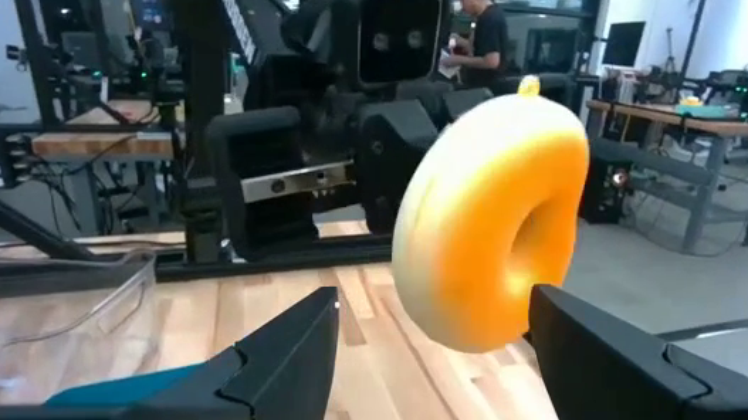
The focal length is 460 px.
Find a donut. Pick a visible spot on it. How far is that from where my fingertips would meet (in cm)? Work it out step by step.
Where the fingertips would meet: pixel (445, 309), depth: about 10.9 cm
Donut: pixel (486, 219), depth: about 11.9 cm
Forward = object depth - fingertip depth = 11.9 - 10.9 = 1.0 cm
Right of the fingertips: about 1.1 cm
Down from the fingertips: about -2.2 cm
Straight-line distance = sqrt(forward^2 + right^2 + down^2) = sqrt(1.0^2 + 1.1^2 + (-2.2)^2) = 2.7 cm
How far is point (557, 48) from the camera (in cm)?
510.9
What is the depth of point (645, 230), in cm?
339.0
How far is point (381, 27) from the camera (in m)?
0.212
